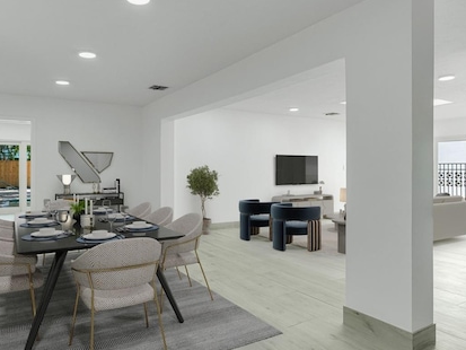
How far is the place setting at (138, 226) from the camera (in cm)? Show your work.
Edge pixels: (120, 229), (158, 227)
Real span ≈ 35.0 cm
Span in pixels = √((158 - 120)² + (229 - 227)²) = 38 px
Focal length ≈ 370 px
Depth = focal length · real span / span in pixels = 370 · 35.0 / 38 = 340.8 cm
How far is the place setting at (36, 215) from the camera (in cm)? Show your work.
Edge pixels: (18, 215), (50, 215)
Real span ≈ 35.6 cm
Span in pixels = 50 - 18 = 32 px
Depth = focal length · real span / span in pixels = 370 · 35.6 / 32 = 411.6 cm
